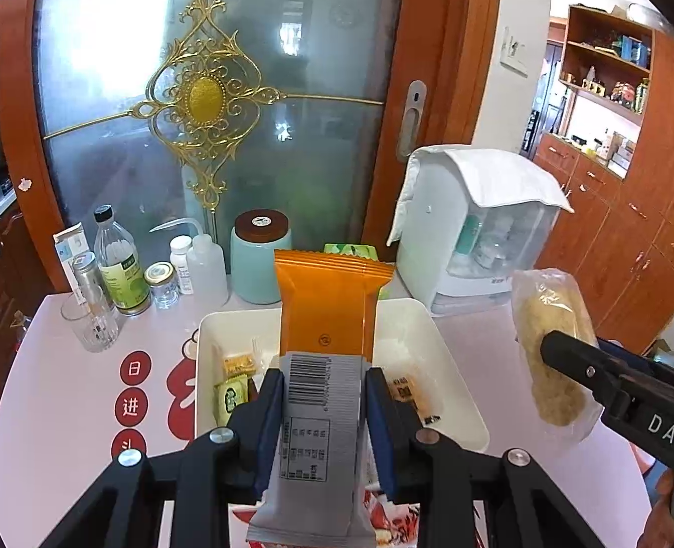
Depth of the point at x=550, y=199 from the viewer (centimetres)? It's roughly 42 centimetres from the lens.
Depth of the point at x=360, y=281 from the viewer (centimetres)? Estimated at 12 centimetres.
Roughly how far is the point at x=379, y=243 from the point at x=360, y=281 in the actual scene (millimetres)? I get 528 millimetres.
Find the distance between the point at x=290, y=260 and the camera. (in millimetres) Somewhere near 117 millimetres.
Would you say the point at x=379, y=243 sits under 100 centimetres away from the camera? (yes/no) yes
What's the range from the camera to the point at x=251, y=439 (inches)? Approximately 3 inches.
